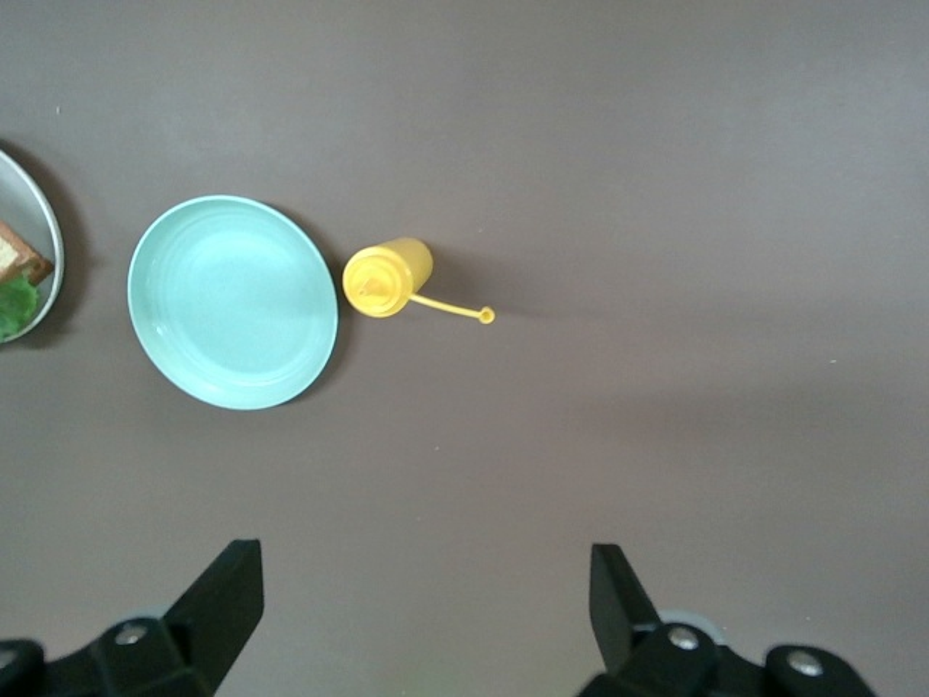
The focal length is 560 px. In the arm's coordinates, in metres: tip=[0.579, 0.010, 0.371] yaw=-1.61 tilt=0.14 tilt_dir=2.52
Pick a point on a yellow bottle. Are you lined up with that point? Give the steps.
Yellow bottle: pixel (385, 275)
Going straight down, the gripper lands at: (483, 322)
Error right in the image ≈ -0.057 m
Error up in the image ≈ 0.059 m
Image right, in the arm's axes = (cos(yaw), sin(yaw)) = (cos(-1.61), sin(-1.61)) = (-0.039, -0.999)
Image up, in the arm's axes = (-sin(yaw), cos(yaw)) = (0.999, -0.039)
Move = error right × image right + error up × image up = -0.057 × (-0.039, -0.999) + 0.059 × (0.999, -0.039) = (0.061, 0.055) m
New position = tip + move = (0.579, 0.010) + (0.061, 0.055) = (0.640, 0.065) m
Length of the move = √(0.061² + 0.055²) = 0.082 m
Lined up (within 0.02 m)? 0.082 ≥ 0.02, so no
